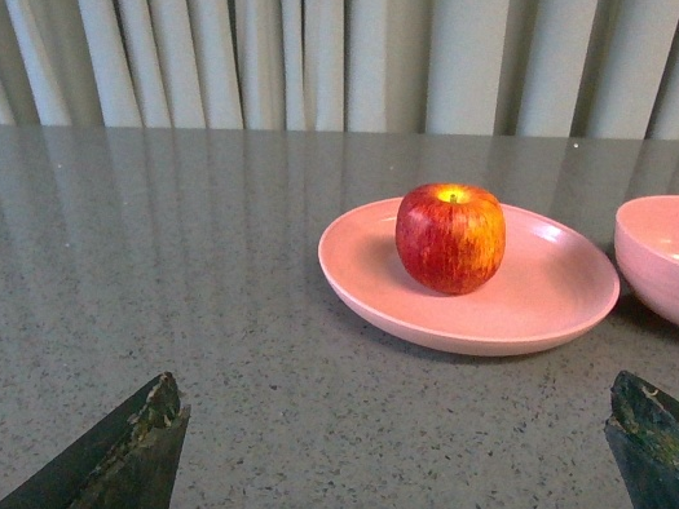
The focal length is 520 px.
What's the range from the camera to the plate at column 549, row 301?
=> 33.4cm.
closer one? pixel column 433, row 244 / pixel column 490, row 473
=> Pixel column 490, row 473.
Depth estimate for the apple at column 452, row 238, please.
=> 31.1cm.
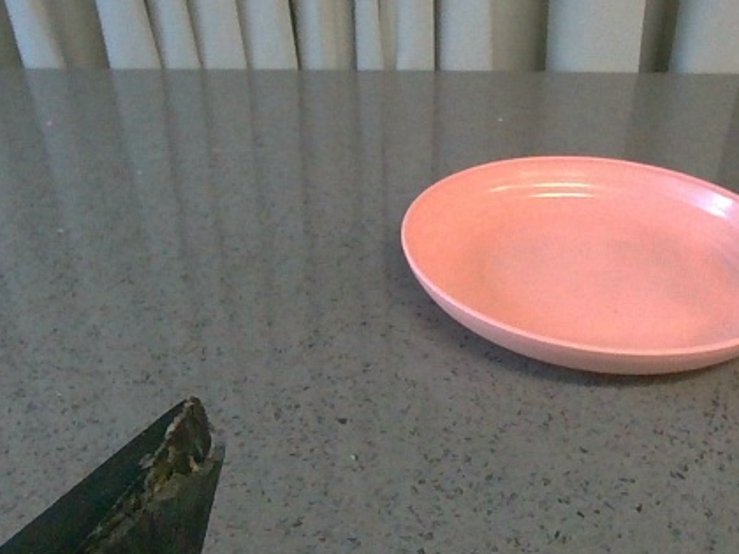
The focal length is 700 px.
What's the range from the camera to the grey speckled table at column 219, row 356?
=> 31.2cm.
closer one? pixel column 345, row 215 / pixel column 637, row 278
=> Pixel column 637, row 278.
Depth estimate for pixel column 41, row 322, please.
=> 34.1cm.
